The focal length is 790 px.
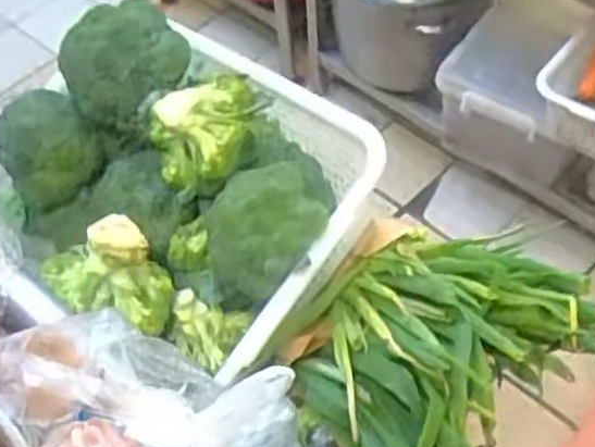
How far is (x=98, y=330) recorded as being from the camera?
0.57m

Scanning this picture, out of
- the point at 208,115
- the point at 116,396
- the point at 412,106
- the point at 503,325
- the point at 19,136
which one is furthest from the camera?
the point at 412,106

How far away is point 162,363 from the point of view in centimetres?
57.4

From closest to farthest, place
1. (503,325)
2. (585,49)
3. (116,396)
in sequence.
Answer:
(116,396) → (503,325) → (585,49)

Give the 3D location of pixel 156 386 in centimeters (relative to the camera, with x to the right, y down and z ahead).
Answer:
(-10.5, 12.1, 57.7)

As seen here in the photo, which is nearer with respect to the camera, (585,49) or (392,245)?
(392,245)

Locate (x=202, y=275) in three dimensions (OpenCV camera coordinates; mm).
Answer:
(-94, 54, 794)

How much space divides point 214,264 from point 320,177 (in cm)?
17.8

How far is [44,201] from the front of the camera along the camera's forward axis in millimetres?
908

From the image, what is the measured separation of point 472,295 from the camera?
0.69 meters

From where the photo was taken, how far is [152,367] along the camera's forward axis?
57.3 cm

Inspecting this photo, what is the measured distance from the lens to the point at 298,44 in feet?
6.50

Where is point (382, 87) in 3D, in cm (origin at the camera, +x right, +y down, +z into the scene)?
(19.0, -29.2, 181.3)

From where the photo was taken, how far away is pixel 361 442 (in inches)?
24.38

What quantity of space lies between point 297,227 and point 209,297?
117 mm

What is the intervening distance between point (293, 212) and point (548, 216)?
3.613 ft

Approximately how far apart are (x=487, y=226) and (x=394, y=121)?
1.127 feet

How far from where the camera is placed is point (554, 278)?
695 mm

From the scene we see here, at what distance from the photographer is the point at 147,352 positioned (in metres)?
0.57

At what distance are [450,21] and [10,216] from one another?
102.5 cm

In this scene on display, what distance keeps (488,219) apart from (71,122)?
1.07m

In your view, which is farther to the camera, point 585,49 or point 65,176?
point 585,49

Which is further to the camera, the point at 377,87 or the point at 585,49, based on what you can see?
the point at 377,87
